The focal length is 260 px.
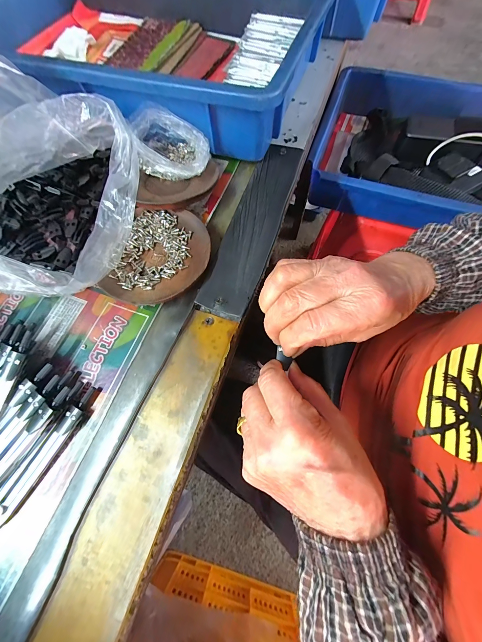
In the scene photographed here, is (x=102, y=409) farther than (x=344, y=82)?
No

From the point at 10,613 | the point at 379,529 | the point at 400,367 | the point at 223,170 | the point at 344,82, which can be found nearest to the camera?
the point at 379,529

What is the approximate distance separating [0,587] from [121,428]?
0.407ft

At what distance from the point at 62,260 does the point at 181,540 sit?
0.801 metres

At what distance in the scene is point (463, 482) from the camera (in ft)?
0.547

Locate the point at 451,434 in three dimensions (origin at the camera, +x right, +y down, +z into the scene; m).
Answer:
(0.149, 0.081, 0.184)

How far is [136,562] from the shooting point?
18.1cm

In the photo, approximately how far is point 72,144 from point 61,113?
0.027 metres

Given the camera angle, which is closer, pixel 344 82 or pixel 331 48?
pixel 331 48

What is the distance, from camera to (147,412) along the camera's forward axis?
0.216m

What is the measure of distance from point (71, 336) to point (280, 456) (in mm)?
219

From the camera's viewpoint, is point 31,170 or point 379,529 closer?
point 379,529

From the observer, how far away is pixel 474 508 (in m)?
0.157

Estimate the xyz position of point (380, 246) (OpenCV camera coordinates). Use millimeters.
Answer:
(260, -139, 485)

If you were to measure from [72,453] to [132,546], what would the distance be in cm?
8.3

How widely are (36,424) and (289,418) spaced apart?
0.196 m

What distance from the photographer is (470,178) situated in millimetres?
416

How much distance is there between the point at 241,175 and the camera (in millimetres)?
313

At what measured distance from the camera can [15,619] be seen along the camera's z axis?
17.0 cm

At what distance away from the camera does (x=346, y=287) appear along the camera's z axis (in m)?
0.167

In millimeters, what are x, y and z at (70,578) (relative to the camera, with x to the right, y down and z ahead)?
(-118, 179, 180)

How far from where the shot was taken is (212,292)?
24.7 cm

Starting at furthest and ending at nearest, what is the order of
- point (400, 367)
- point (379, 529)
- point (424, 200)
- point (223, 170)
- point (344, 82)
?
1. point (344, 82)
2. point (424, 200)
3. point (223, 170)
4. point (400, 367)
5. point (379, 529)
